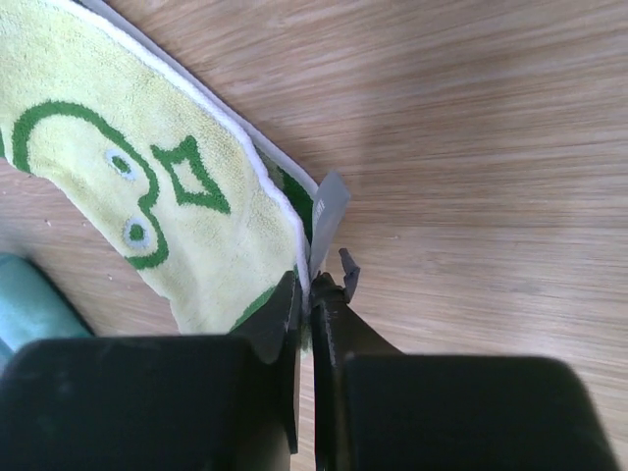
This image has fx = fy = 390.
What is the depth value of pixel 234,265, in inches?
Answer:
The depth is 8.0 inches.
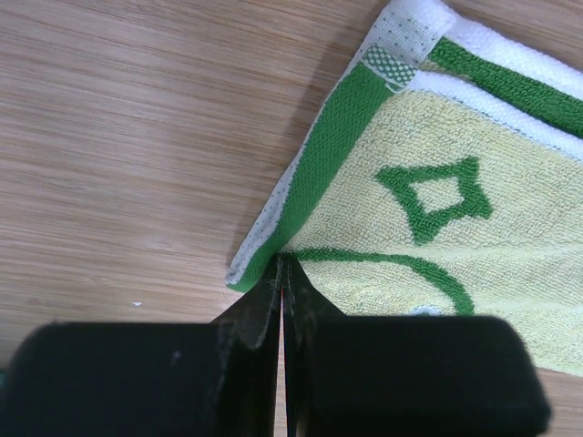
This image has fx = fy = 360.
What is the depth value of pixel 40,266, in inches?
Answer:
The depth is 5.9 inches.
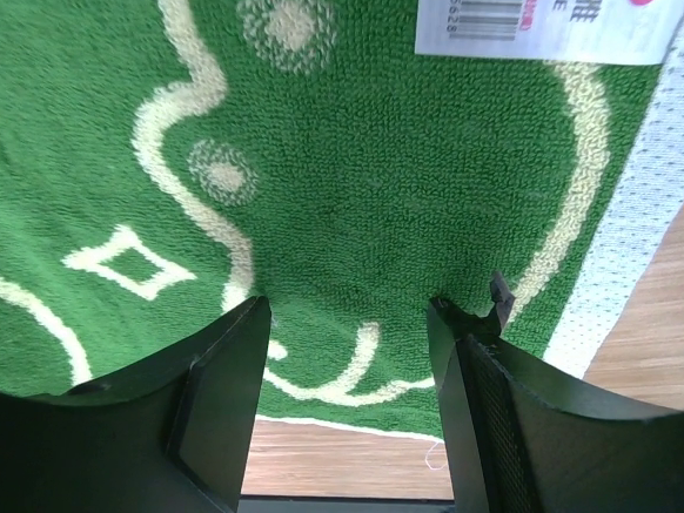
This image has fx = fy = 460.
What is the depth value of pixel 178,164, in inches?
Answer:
The depth is 5.1 inches.
